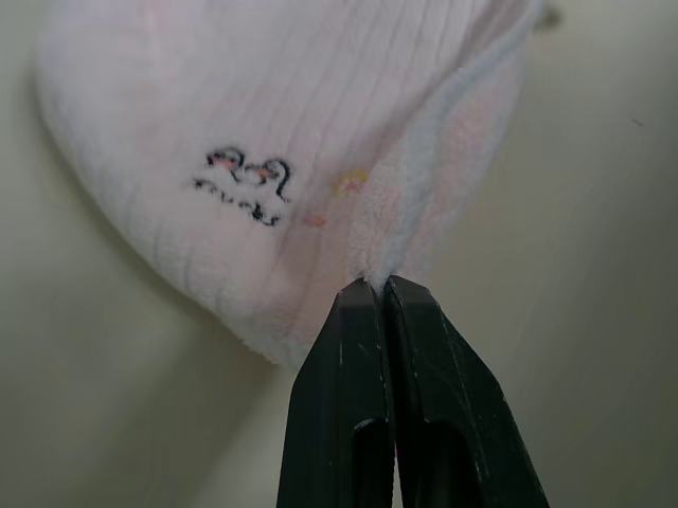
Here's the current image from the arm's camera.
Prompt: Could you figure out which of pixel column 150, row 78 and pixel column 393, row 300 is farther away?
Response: pixel column 150, row 78

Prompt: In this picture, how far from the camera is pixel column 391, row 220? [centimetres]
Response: 9.7 cm

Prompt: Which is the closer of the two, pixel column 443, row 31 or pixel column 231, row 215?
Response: pixel column 231, row 215

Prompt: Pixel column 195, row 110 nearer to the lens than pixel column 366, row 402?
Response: no

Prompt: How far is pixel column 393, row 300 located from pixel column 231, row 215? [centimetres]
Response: 8.0 cm

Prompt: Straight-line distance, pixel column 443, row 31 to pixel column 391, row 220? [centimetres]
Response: 13.5 cm

